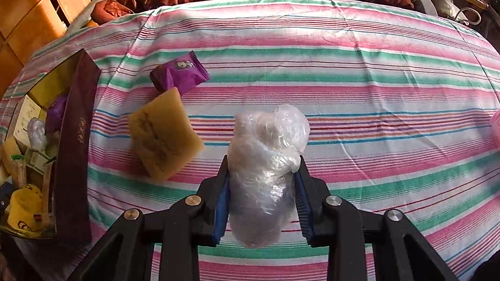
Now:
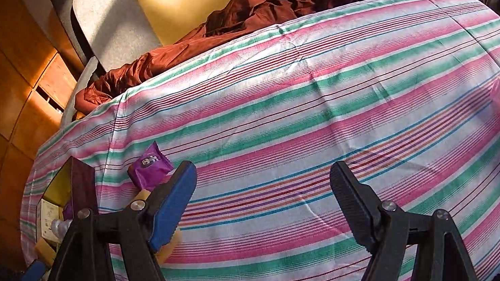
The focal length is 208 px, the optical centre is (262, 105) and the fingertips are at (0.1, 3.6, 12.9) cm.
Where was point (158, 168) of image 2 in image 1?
[192, 73]
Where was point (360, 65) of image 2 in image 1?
[397, 53]
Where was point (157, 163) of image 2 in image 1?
[193, 69]
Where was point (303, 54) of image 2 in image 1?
[350, 27]
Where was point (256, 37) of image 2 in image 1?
[309, 0]
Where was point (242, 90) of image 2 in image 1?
[292, 34]
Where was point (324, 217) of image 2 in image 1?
[356, 160]
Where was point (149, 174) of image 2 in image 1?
[180, 77]
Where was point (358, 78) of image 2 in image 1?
[394, 61]
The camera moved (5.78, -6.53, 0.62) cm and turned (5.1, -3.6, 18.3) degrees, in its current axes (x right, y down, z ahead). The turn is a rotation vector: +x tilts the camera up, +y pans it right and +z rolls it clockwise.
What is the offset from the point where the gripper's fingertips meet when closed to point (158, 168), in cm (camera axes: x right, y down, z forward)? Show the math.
Same point in image 1: (192, 73)
Lens distortion: too large to triangulate
Estimated depth ≈ 21.5 cm
Right of the camera ≈ -12.3 cm
Down from the camera ≈ 7.4 cm
Offset = (right, down, depth) - fingertips = (-12.3, 7.4, 21.5) - (0.1, 3.6, 12.9) = (-12.4, 3.8, 8.6) cm
Would closing now pinch that exact spot? no
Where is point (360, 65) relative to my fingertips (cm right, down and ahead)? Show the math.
Same point in image 1: (397, 53)
Lens distortion: too large to triangulate
Estimated depth ≈ 24.8 cm
Right of the camera ≈ 12.9 cm
Down from the camera ≈ -5.2 cm
Offset = (right, down, depth) - fingertips = (12.9, -5.2, 24.8) - (0.1, 3.6, 12.9) = (12.8, -8.8, 11.9) cm
Would closing now pinch that exact spot? no
